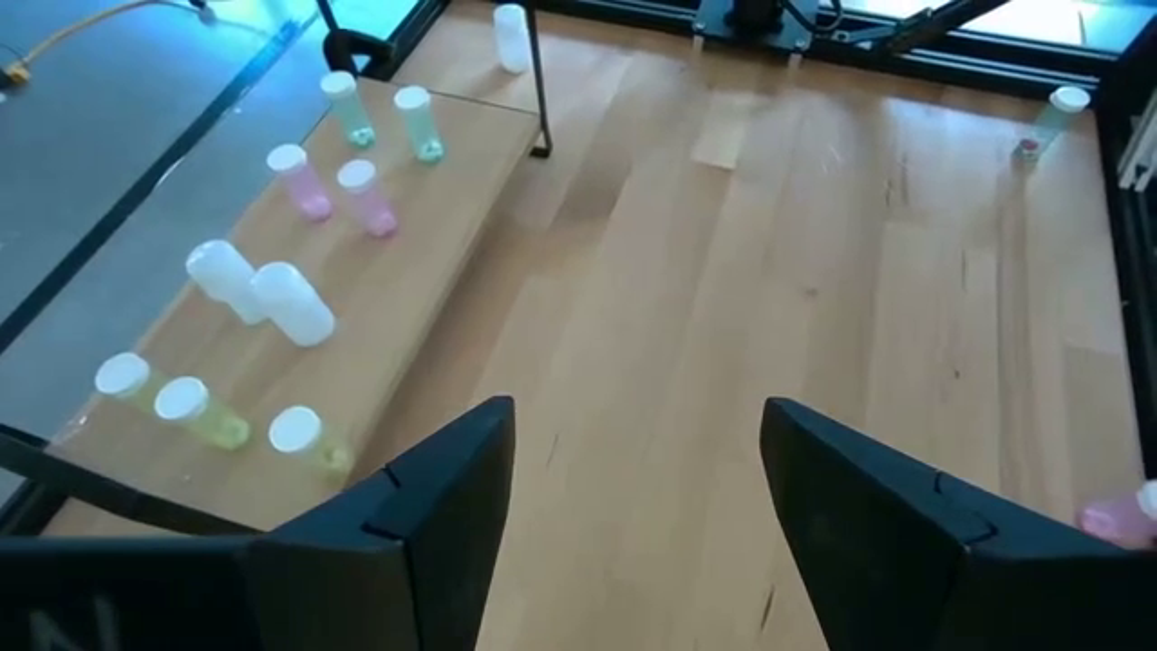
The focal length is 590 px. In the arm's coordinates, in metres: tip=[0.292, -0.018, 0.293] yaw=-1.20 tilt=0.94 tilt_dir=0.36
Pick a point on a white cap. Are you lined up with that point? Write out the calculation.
White cap: at (122, 373)
Going straight down, the gripper lands at: (592, 634)
Gap right in the picture: about -0.282 m
Gap up in the picture: about 0.126 m
Picture right, in the arm's axes = (cos(yaw), sin(yaw)) = (cos(-1.20), sin(-1.20)) = (0.362, -0.932)
Picture up, in the arm's axes = (-sin(yaw), cos(yaw)) = (0.932, 0.362)
Move = gap right * picture right + gap up * picture up = -0.282 * (0.362, -0.932) + 0.126 * (0.932, 0.362) = (0.015, 0.308) m
Goal = tip + move = (0.292, -0.018) + (0.015, 0.308) = (0.307, 0.290) m
Distance to move = sqrt(0.015^2 + 0.308^2) = 0.308 m
Lined up (within 0.02 m)? 0.308 >= 0.02, so no
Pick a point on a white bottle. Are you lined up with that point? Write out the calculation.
White bottle: at (291, 301)
Going straight down, the gripper lands at: (592, 634)
Gap right in the picture: about -0.197 m
Gap up in the picture: about 0.182 m
Picture right, in the arm's axes = (cos(yaw), sin(yaw)) = (cos(-1.20), sin(-1.20)) = (0.362, -0.932)
Picture up, in the arm's axes = (-sin(yaw), cos(yaw)) = (0.932, 0.362)
Move = gap right * picture right + gap up * picture up = -0.197 * (0.362, -0.932) + 0.182 * (0.932, 0.362) = (0.098, 0.249) m
Goal = tip + move = (0.292, -0.018) + (0.098, 0.249) = (0.390, 0.231) m
Distance to move = sqrt(0.098^2 + 0.249^2) = 0.268 m
Lined up (within 0.02 m)? 0.268 >= 0.02, so no
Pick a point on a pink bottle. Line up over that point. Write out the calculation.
Pink bottle: at (358, 172)
Going straight down, the gripper lands at: (592, 634)
Gap right in the picture: about -0.170 m
Gap up in the picture: about 0.283 m
Picture right, in the arm's axes = (cos(yaw), sin(yaw)) = (cos(-1.20), sin(-1.20)) = (0.362, -0.932)
Picture up, in the arm's axes = (-sin(yaw), cos(yaw)) = (0.932, 0.362)
Move = gap right * picture right + gap up * picture up = -0.170 * (0.362, -0.932) + 0.283 * (0.932, 0.362) = (0.202, 0.261) m
Goal = tip + move = (0.292, -0.018) + (0.202, 0.261) = (0.494, 0.243) m
Distance to move = sqrt(0.202^2 + 0.261^2) = 0.330 m
Already lined up (within 0.02 m)? 0.330 >= 0.02, so no
